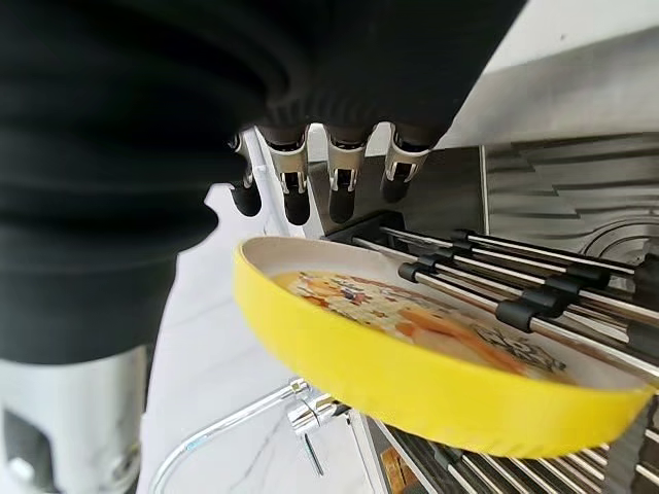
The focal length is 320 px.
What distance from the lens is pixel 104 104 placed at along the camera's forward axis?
37mm

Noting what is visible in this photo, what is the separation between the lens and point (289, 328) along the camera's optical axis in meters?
0.101

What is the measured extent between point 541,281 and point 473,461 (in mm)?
200

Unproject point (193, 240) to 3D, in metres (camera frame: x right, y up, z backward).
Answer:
(-0.020, 0.004, -0.054)

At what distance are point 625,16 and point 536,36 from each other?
0.070ft

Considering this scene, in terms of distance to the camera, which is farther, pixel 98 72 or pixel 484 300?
pixel 484 300

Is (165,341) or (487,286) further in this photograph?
(165,341)

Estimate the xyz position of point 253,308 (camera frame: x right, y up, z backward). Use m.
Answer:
(-0.021, -0.016, -0.115)

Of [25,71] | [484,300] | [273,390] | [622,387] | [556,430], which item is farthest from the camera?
[273,390]

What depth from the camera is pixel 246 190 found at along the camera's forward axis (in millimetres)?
147

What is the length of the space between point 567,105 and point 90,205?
10.2 cm

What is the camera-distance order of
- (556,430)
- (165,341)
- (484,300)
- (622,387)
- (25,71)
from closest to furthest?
(25,71) → (556,430) → (622,387) → (484,300) → (165,341)

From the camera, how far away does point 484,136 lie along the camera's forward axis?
0.108 metres

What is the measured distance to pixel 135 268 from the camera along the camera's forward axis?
0.150 ft

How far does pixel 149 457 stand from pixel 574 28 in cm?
55.6

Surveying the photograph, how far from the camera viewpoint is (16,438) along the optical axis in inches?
1.59

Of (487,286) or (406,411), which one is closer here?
(406,411)

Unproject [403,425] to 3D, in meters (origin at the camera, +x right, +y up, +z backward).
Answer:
(0.024, -0.044, -0.088)

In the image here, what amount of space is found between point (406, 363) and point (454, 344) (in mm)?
69

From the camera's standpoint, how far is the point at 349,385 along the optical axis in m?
0.091

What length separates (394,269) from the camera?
0.772 ft

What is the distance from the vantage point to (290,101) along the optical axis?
0.067m

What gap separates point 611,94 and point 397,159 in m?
0.057
